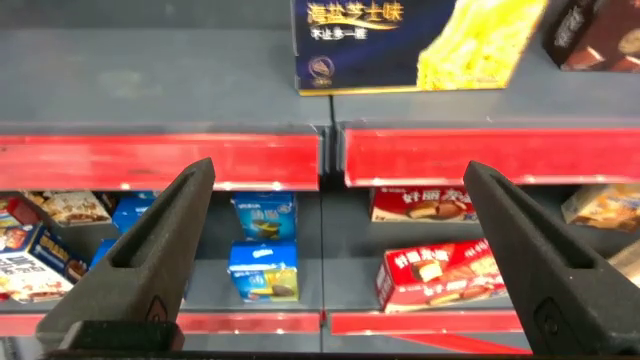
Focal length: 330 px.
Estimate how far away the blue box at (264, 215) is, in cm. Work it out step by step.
Physical size ~ 9.8 cm
Edges: (238, 215), (295, 215)
Size in pixels = 295 - 238 = 57 px
Depth = focal length * physical size / size in pixels = 330 * 9.8 / 57 = 56.7 cm
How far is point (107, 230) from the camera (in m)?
0.636
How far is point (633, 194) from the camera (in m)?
0.557
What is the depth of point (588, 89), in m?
0.246
